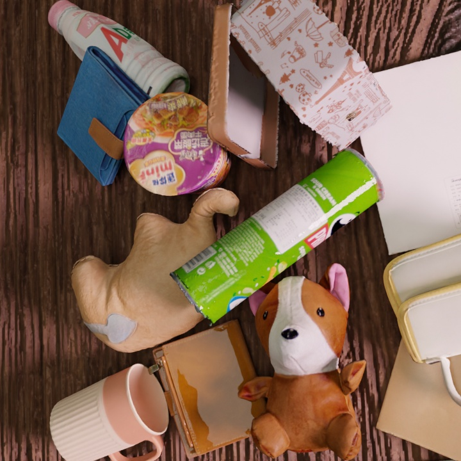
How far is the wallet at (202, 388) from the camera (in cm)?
66.9
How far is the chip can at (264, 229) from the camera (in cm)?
62.5
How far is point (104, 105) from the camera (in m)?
0.674
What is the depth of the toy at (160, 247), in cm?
66.8
